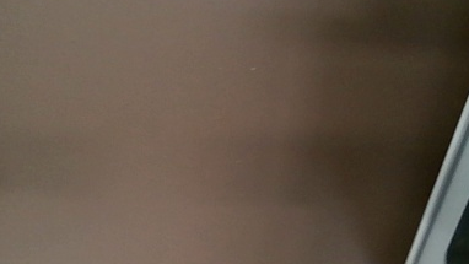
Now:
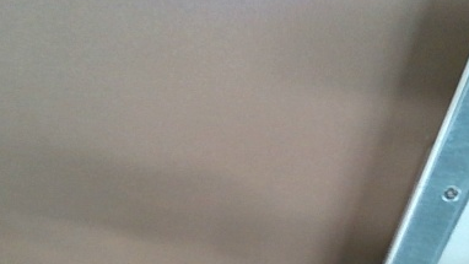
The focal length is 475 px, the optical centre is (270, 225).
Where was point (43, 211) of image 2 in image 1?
out of view
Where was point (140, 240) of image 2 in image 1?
[50, 65]
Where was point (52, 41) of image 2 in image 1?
out of view
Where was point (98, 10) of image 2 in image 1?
out of view
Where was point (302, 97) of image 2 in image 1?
out of view
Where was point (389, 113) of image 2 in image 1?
out of view
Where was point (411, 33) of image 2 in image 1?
out of view
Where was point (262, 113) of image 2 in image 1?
out of view
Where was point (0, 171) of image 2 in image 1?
out of view
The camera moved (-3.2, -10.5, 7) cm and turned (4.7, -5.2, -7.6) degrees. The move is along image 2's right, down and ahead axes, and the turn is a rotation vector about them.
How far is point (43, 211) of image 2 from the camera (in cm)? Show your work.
Match in image 1: out of view, so can't triangulate
Depth by eye ≈ 26.0 cm
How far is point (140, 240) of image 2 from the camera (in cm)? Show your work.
Match in image 1: (50, 65)
Lens distortion: small
Corrected for the turn = (50, 65) rotated by (-4.7, 5.2, 7.6) degrees = (124, 89)
Disparity in y = 89 - 240 = -151 px
Pixels from centre = 89 - 225 = -136 px
Depth = (focal length * move down - pixels from centre * move ahead) / disparity = (475 * (-10.5) - (-136) * 7) / (-151) = (-4987.5 - (-952)) / (-151) = -4035.5 / (-151) = 26.7 cm
